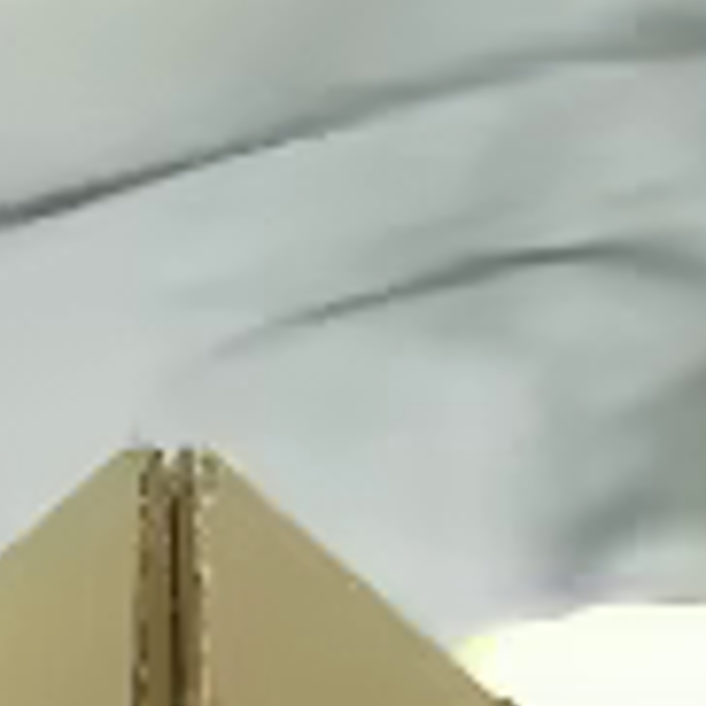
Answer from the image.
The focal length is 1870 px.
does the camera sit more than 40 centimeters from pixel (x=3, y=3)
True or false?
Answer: false
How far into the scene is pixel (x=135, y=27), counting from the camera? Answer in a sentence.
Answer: The depth is 33.8 centimeters.
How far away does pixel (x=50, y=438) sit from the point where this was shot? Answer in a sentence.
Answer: That's 35.2 centimeters.
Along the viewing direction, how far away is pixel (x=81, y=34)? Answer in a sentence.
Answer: I'd say 33.3 centimeters.
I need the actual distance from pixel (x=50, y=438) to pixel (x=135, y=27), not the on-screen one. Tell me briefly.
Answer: Just about 7.9 centimeters.
